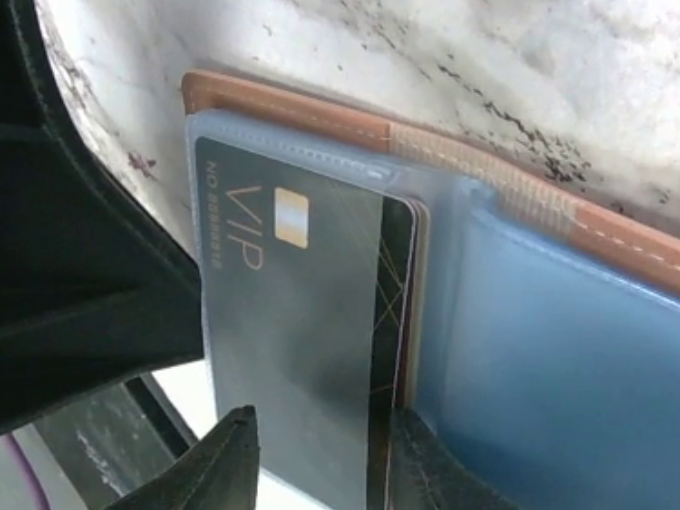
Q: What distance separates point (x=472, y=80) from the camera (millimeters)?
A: 120 millimeters
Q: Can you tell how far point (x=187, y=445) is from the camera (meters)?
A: 0.259 meters
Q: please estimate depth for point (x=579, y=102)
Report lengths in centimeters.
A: 10.8 centimeters
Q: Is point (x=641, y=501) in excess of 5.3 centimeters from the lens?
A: yep
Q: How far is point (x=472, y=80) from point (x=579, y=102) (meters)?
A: 0.019 meters
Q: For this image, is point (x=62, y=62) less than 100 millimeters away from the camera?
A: nope
